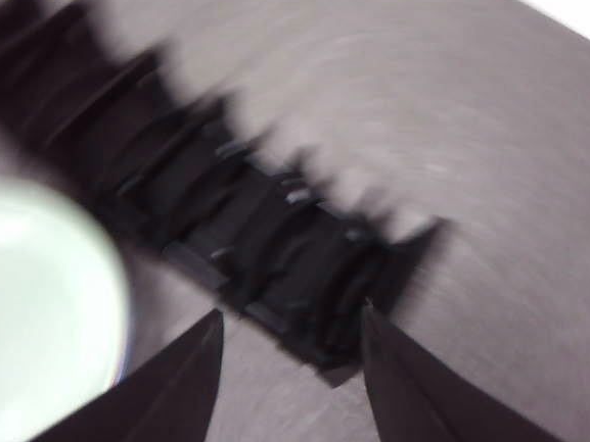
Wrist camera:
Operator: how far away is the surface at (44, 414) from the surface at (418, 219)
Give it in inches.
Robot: 12.1 in.
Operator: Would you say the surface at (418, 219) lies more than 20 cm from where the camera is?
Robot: Yes.
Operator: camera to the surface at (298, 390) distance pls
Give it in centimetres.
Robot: 32.6 cm.
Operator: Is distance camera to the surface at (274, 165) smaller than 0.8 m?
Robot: Yes.
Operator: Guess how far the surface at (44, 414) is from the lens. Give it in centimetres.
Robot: 28.9 cm.
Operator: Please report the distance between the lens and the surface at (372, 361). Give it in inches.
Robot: 4.3 in.
